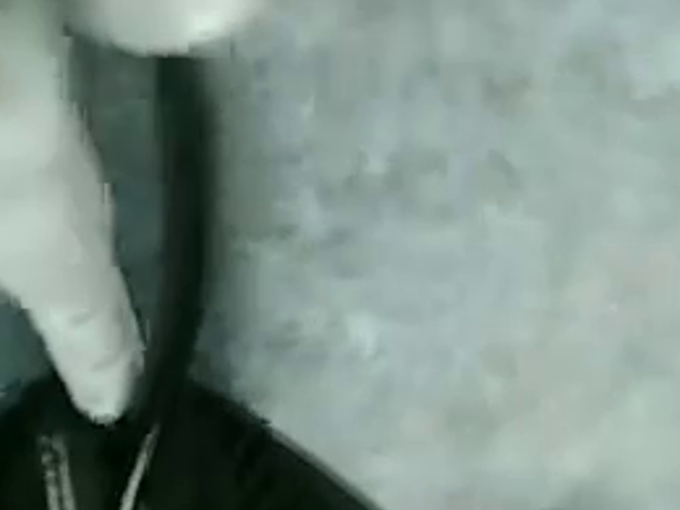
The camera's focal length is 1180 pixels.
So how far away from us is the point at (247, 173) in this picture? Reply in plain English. It's 110 mm away.
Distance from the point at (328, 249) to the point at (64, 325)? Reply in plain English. Around 26 mm, point to point.
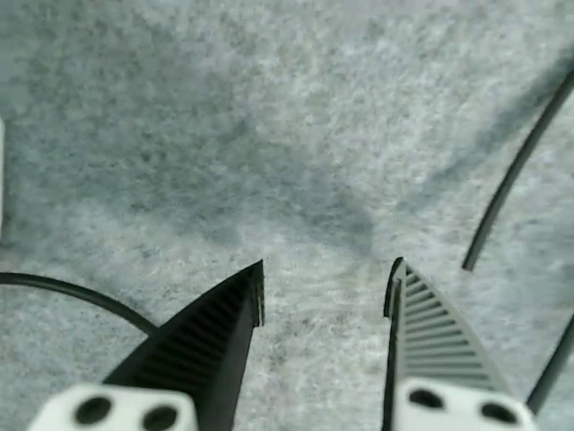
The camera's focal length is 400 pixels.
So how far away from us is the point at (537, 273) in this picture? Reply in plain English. It's 132 mm away.
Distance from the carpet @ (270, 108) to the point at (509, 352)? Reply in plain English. Around 118 mm, point to point.
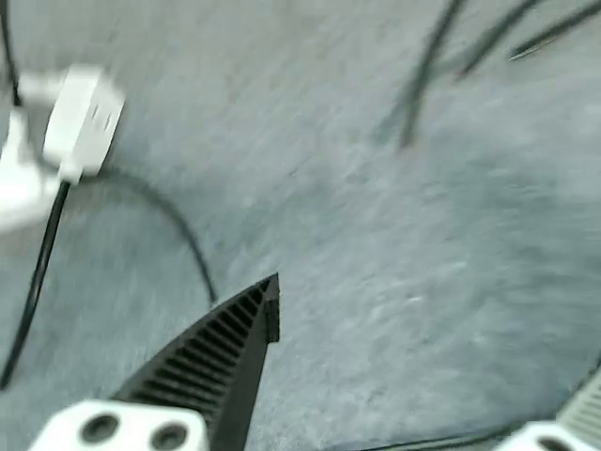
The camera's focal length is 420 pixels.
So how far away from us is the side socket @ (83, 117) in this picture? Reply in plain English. It's 224 mm away.
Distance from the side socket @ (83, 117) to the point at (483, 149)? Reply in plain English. Around 208 mm, point to point.
